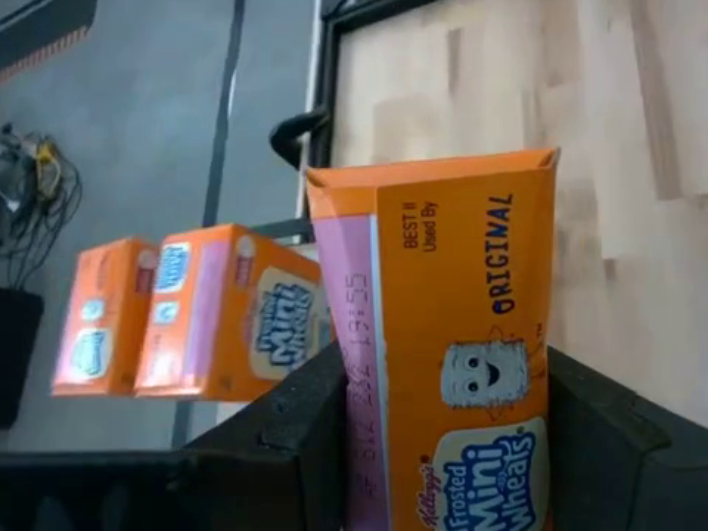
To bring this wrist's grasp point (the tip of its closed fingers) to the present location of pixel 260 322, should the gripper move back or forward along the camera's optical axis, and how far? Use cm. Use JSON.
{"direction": "forward", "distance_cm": 10.5}

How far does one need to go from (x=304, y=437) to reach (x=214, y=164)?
2032 mm

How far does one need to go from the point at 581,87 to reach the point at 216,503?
47.3 cm

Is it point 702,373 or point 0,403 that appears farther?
point 0,403

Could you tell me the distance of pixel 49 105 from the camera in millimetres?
2820

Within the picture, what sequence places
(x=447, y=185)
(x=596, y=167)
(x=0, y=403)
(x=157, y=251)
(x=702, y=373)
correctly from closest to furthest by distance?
(x=447, y=185)
(x=157, y=251)
(x=702, y=373)
(x=596, y=167)
(x=0, y=403)

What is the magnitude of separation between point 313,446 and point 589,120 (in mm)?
432

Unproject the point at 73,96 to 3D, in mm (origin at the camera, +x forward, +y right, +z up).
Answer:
(2720, -1522, 919)

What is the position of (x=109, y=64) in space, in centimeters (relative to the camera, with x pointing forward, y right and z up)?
(262.9, -128.4, 106.4)

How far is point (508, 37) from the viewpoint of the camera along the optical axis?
0.472 meters

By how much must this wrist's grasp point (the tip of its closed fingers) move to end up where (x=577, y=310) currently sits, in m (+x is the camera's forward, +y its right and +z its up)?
(0.261, 0.160, -0.016)

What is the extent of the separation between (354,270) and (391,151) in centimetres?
45.3

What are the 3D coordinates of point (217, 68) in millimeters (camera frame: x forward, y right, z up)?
(2146, -593, 862)

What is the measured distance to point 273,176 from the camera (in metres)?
1.782

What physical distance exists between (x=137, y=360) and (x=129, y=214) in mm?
2148

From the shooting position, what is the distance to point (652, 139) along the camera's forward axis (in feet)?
1.227

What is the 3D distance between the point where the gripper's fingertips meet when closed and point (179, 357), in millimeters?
124

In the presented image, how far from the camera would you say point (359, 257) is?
73 mm

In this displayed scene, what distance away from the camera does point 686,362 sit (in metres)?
0.322

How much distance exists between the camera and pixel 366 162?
0.518 metres

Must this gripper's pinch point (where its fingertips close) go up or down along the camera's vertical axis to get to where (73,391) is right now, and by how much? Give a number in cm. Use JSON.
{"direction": "down", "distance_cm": 3.7}

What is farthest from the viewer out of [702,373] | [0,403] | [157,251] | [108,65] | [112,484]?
[108,65]

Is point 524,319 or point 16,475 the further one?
point 524,319

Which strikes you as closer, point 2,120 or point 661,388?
point 661,388

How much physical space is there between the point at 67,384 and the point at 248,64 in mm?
2047

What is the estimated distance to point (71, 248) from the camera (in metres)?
2.309

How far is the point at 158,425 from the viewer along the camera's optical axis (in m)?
1.725
